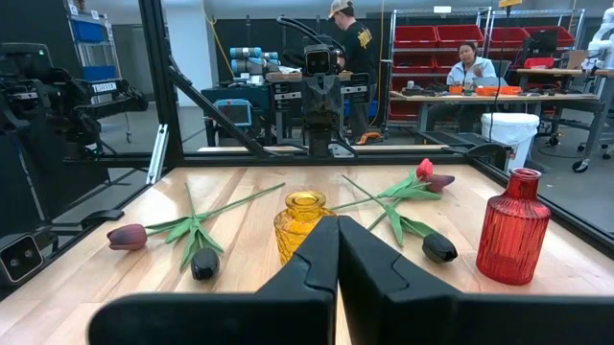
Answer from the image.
> Looking at this photo, is the green leaf at pixel (182, 228) or the red vase at pixel (516, 218) farther from where the picture was taken?
the green leaf
> What's the end-to-end length of the red vase at pixel (516, 218)?
around 13 cm
> How far is the black tulip at pixel (437, 248) from the green leaf at pixel (182, 228)?
around 35 cm
> Give me the depth of the black tulip at pixel (437, 248).
around 37 cm
